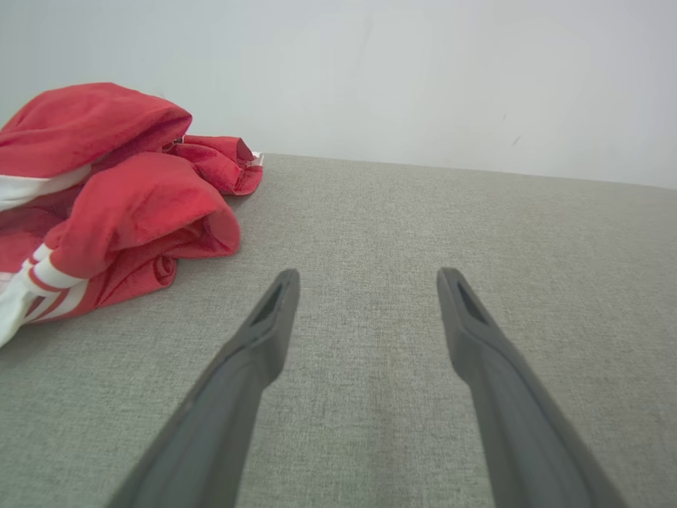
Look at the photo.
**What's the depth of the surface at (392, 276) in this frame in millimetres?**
242 mm

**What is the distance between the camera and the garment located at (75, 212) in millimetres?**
169 mm

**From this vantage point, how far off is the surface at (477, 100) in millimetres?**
564 mm

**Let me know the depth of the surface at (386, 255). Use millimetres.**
259 mm

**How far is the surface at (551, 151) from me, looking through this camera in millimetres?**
593 mm

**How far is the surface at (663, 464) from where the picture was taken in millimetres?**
148 mm

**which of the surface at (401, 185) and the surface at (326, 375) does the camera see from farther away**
The surface at (401, 185)

